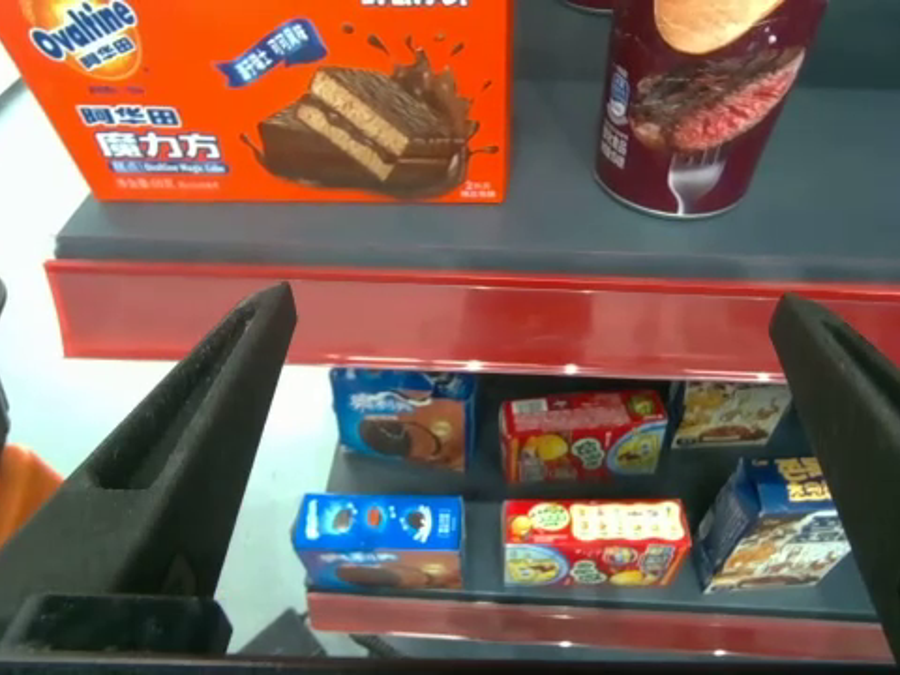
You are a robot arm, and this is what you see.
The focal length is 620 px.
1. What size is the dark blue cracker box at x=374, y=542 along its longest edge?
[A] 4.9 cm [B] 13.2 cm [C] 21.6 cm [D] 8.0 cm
[B] 13.2 cm
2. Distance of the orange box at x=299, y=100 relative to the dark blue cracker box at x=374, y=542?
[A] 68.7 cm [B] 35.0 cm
[B] 35.0 cm
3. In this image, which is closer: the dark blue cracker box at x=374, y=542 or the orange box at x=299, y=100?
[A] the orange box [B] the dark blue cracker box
[A] the orange box
